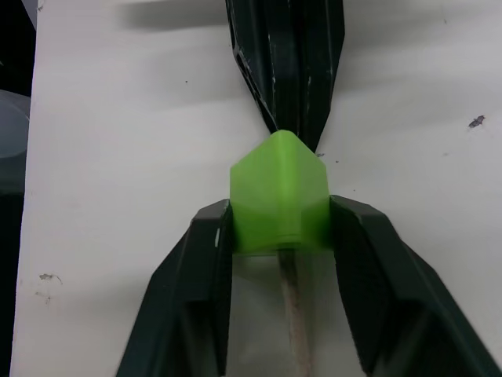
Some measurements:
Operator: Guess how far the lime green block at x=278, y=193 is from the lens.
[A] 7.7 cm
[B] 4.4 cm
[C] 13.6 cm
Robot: [A]
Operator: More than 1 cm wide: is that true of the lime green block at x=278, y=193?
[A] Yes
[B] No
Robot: [A]
